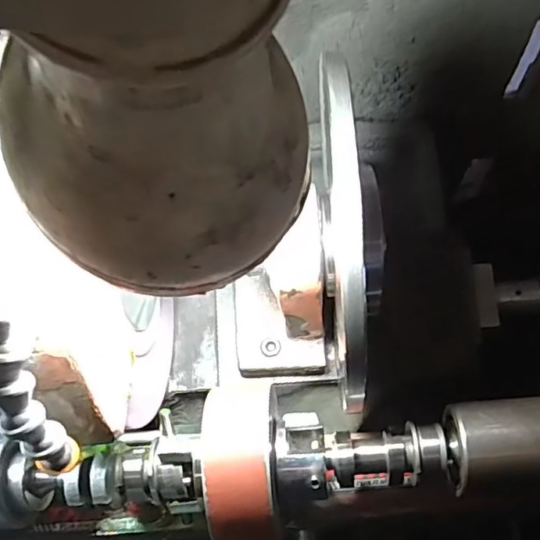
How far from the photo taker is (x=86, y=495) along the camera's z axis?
26.0cm

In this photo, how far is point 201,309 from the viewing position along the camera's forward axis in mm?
414

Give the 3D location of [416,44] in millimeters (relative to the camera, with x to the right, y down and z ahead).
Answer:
(131, -186, 525)

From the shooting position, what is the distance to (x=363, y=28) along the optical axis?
503mm

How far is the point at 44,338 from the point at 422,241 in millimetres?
323

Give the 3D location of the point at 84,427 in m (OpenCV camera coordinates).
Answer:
(-0.076, 0.068, 0.231)

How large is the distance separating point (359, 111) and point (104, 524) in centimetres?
46.7

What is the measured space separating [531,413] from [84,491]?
21.8 cm

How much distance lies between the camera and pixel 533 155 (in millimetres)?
720

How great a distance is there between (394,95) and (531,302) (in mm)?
272

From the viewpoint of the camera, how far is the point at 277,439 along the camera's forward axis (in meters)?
0.26

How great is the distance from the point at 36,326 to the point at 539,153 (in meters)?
0.69

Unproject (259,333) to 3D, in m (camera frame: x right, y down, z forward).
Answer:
(-0.005, 0.047, 0.377)

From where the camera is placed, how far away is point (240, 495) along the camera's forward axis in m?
0.23

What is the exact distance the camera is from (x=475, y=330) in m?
0.40

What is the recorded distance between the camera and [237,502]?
233 mm

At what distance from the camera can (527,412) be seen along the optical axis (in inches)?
9.89
